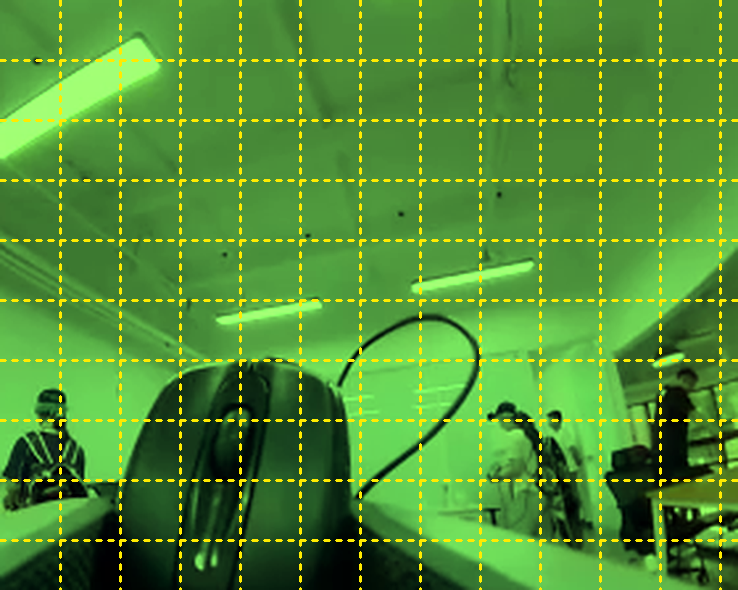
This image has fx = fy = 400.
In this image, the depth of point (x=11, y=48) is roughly 1.68 m.
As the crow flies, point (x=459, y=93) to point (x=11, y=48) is 3.31 m.
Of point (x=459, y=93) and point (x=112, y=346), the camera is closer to point (x=459, y=93).
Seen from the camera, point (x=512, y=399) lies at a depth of 4.68 m.
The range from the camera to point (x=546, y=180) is 4.33 m.
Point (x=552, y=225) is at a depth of 4.88 m.
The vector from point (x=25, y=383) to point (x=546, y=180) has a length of 5.57 m.
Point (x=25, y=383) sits 2.61 m from the camera.
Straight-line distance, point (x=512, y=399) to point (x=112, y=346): 4.69 m.
